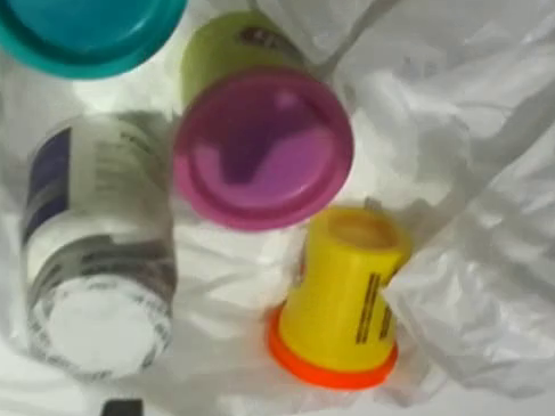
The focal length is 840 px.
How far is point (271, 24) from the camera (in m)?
0.248
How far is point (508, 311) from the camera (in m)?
0.275
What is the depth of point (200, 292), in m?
0.324
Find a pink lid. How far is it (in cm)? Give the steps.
Position in the image: (262, 143)
Edges: (174, 149), (352, 149)
Apparent size = 352 - 174 = 178 px
True size ~ 4.7 cm
Distance from the camera = focal length * true size / apparent size = 840 * 4.7 / 178 = 22.2 cm
